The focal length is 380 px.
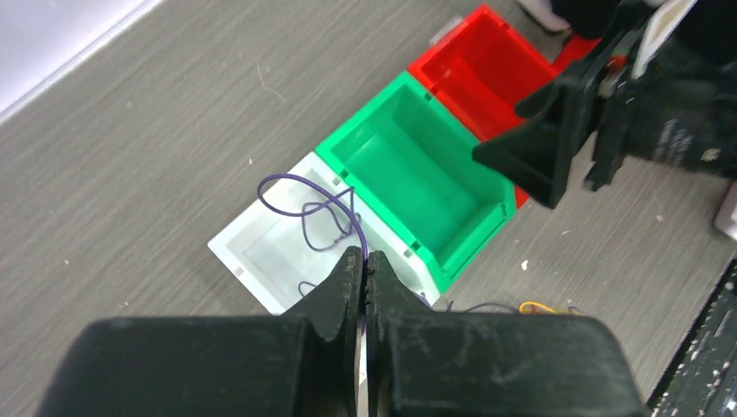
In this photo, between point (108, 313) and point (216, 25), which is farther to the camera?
point (216, 25)

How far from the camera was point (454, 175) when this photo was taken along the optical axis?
0.415 metres

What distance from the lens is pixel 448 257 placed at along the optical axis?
0.368 m

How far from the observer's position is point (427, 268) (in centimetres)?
32.9

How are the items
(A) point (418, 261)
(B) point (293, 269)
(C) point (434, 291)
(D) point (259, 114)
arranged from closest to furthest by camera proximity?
(A) point (418, 261) → (C) point (434, 291) → (B) point (293, 269) → (D) point (259, 114)

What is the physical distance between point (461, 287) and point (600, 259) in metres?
0.170

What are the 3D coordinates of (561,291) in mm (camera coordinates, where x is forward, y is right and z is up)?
(415, 215, -90)

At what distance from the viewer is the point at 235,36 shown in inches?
17.00

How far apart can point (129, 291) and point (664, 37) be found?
461 millimetres

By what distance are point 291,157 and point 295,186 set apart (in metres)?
0.087

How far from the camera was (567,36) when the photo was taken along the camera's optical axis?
0.481 metres

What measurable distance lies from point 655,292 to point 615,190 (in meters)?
0.124

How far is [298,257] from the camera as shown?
388 millimetres

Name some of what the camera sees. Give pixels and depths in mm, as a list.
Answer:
- red bin (482, 74): 448 mm

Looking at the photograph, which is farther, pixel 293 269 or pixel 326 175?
pixel 293 269

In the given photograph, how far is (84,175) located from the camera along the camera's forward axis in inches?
15.09

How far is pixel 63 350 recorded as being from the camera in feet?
1.147

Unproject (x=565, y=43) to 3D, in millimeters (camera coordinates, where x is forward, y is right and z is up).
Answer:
(480, 254, 216)
